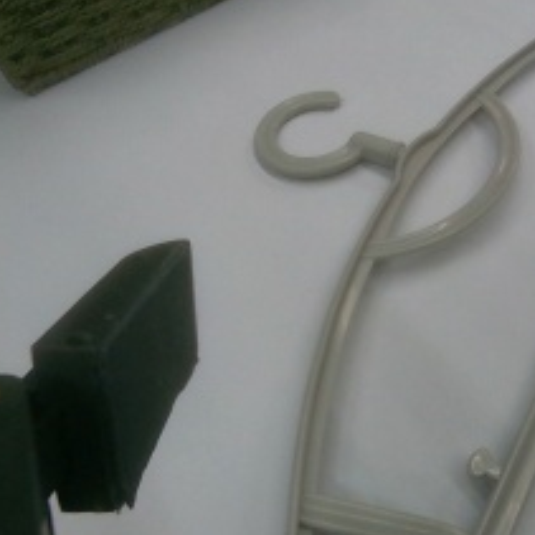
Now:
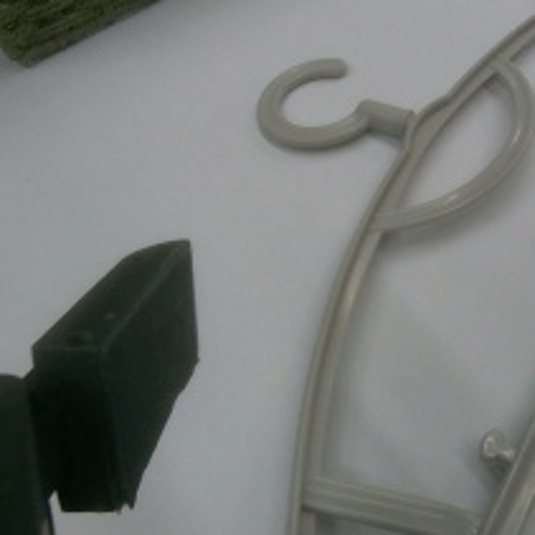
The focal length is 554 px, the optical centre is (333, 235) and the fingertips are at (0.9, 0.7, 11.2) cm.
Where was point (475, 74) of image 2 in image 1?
[462, 107]
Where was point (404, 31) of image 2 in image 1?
[395, 65]
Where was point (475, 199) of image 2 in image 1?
[464, 226]
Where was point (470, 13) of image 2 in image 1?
[457, 49]
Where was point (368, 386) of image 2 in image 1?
[362, 407]
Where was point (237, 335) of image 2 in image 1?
[234, 358]
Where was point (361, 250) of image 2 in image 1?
[355, 276]
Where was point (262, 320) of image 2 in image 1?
[259, 344]
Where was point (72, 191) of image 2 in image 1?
[73, 214]
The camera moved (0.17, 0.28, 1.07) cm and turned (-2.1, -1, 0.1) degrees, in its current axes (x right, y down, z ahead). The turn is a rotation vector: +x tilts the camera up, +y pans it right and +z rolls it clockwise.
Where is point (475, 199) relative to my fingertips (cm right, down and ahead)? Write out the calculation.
In image 1: (464, 226)
Lens distortion: small
With the camera's turn undone = (464, 226) rotated by (2.1, 1, -0.1) degrees = (474, 205)
Parallax in y = 205 - 199 = 6 px, too small to triangulate
Estimated depth ≈ 22.3 cm
Right of the camera = (x - centre x) × depth / focal length = (475 - 333) × 22.3 / 554 = 5.7 cm
Down from the camera = (y - centre y) × depth / focal length = (199 - 235) × 22.3 / 554 = -1.4 cm
Offset = (right, down, depth) - fingertips = (5.7, -1.4, 22.3) - (0.9, 0.7, 11.2) = (4.8, -2.1, 11.1) cm
Would closing now pinch that exact spot? no
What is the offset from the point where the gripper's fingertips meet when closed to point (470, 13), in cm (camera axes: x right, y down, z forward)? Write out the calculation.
In image 1: (457, 49)
Lens distortion: small
With the camera's turn undone = (457, 49) rotated by (2.1, 1, -0.1) degrees = (469, 25)
Parallax in y = 25 - 13 = 12 px
Pixels from centre = 25 - 235 = -210 px
Depth = (focal length × move down - pixels from centre × move ahead) / parallax = (554 × 0.28 - (-210) × 1.07) / 12 = (155.12 - (-224.7)) / 12 = 379.82 / 12 = 31.7 cm
Right of the camera = (x - centre x) × depth / focal length = (470 - 333) × 31.7 / 554 = 7.8 cm
Down from the camera = (y - centre y) × depth / focal length = (13 - 235) × 31.7 / 554 = -12.7 cm
Offset = (right, down, depth) - fingertips = (7.8, -12.7, 31.7) - (0.9, 0.7, 11.2) = (6.9, -13.4, 20.5) cm
Would closing now pinch that exact spot? no
